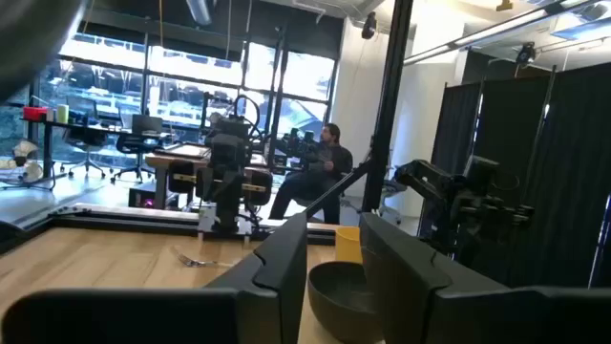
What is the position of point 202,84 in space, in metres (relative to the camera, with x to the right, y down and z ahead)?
(-1.411, -1.219, 4.156)

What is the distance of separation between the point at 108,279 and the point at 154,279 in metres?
0.068

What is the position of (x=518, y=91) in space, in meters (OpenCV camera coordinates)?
(1.427, -0.565, 2.067)

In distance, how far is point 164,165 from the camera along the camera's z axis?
1.908 meters

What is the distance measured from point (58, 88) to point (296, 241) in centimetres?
505.4

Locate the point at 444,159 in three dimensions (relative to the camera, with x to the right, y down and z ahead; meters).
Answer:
(1.204, -0.140, 2.712)

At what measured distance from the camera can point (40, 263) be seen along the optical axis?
20.18 inches

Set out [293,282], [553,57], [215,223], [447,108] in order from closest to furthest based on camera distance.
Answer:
[293,282] < [215,223] < [447,108] < [553,57]

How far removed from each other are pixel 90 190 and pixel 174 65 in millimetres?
1895

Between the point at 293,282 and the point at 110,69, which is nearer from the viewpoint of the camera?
the point at 293,282

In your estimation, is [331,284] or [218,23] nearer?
[331,284]

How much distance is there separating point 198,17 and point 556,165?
13.501 ft

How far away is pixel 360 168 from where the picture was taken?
78.0 centimetres

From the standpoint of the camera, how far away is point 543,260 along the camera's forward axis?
6.280 feet

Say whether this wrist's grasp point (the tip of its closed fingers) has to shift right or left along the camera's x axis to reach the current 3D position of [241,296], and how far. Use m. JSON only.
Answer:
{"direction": "left", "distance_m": 0.018}

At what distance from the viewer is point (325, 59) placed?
426.6 cm

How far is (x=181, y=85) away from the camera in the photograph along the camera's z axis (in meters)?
4.120

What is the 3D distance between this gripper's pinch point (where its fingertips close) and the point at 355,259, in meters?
0.463

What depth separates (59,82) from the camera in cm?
386.8

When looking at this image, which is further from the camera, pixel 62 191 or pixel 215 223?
pixel 62 191

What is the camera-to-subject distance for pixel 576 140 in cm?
174.1

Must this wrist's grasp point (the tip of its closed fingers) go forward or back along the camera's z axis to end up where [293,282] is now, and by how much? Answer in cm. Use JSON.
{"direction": "back", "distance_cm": 3.8}

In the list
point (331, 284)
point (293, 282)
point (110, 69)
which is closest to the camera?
point (293, 282)

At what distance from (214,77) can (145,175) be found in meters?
1.621

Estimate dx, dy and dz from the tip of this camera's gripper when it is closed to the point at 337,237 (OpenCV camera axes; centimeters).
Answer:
(4.5, 9.6, 46.2)

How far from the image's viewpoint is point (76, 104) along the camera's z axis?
3.923 metres

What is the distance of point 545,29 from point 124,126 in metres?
4.848
